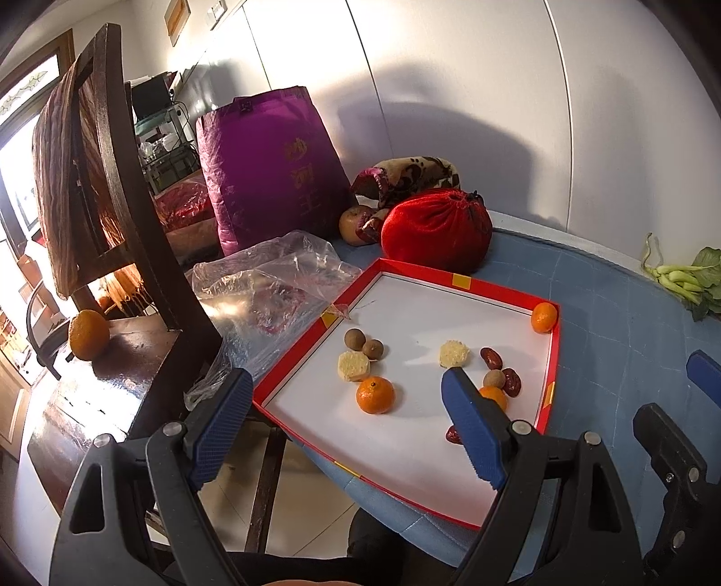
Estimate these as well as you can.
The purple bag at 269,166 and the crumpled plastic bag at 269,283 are 7.6 inches apart.
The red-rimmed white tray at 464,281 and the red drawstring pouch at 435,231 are 3.1 inches apart.
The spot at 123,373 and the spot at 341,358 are 12.0 inches apart.
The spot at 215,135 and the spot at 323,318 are 13.0 inches apart.
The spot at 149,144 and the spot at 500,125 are 48.2 inches apart.
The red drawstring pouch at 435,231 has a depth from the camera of 14.1 inches.
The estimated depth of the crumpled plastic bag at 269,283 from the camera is 14.6 inches.
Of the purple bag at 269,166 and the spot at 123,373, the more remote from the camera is the purple bag at 269,166.
